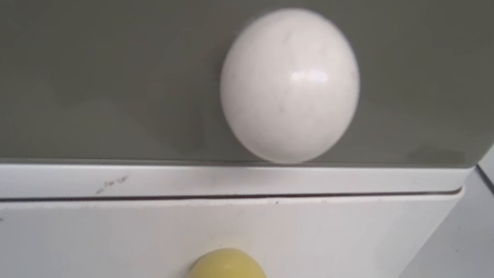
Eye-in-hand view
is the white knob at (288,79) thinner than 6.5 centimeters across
yes
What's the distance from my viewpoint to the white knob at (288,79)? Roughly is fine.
0.07 meters
